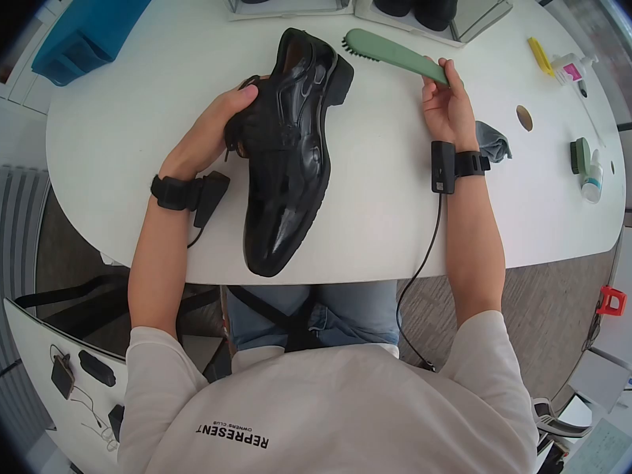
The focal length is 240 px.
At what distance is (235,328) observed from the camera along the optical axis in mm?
460

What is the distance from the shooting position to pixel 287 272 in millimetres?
330

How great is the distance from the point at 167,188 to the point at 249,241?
0.114 meters

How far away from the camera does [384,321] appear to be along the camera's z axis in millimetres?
479

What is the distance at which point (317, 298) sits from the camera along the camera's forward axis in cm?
50.2

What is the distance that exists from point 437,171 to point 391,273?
0.158 meters

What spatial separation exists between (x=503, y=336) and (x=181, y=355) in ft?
1.368

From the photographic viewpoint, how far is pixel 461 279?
0.984ft

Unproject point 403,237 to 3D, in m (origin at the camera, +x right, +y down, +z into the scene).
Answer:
(0.126, 0.000, 0.335)

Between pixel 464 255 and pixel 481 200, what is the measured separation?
85 millimetres

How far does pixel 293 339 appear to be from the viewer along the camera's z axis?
39.8cm

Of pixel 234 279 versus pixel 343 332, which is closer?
pixel 234 279

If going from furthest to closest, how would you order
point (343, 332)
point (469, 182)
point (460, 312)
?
point (343, 332)
point (460, 312)
point (469, 182)

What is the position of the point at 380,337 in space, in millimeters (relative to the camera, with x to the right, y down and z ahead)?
(134, 211, 467)

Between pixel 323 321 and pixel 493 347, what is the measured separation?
0.316 metres

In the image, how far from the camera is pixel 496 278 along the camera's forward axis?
27.4 centimetres

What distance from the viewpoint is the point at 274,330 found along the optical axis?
439 mm

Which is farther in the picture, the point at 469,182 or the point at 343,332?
the point at 343,332

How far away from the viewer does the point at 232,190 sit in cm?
30.2

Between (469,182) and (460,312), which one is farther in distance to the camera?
(460,312)

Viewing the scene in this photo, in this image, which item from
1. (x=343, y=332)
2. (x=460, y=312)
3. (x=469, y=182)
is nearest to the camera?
(x=469, y=182)

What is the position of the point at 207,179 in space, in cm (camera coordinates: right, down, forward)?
(-13.0, -6.8, 26.5)

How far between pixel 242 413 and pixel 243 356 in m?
0.212
